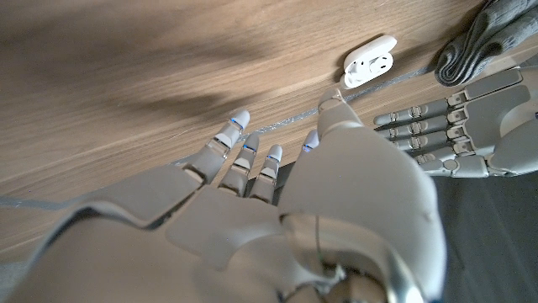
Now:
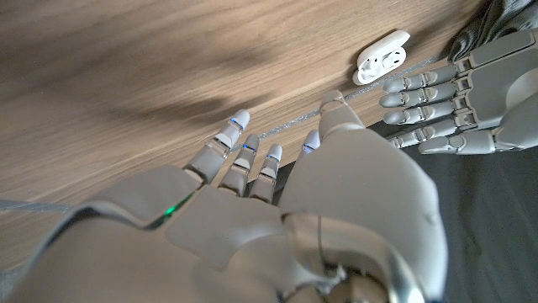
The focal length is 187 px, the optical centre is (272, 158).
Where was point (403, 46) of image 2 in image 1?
[390, 52]
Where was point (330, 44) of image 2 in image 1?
[315, 42]
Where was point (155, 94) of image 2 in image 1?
[118, 77]
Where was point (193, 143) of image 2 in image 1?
[169, 138]
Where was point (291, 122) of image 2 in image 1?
[277, 124]
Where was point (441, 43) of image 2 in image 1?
[428, 55]
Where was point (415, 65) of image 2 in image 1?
[403, 75]
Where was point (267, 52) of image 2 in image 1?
[246, 43]
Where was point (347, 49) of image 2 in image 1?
[333, 49]
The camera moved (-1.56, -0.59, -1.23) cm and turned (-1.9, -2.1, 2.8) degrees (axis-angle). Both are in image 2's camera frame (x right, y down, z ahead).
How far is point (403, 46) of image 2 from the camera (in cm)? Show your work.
Match in image 1: (390, 52)
Lens distortion: small, but non-square pixels can throw off triangulation
Estimated depth ≈ 25.5 cm
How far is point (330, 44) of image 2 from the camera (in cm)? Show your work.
Match in image 1: (315, 42)
Lens distortion: small, but non-square pixels can throw off triangulation
Estimated depth ≈ 19.0 cm
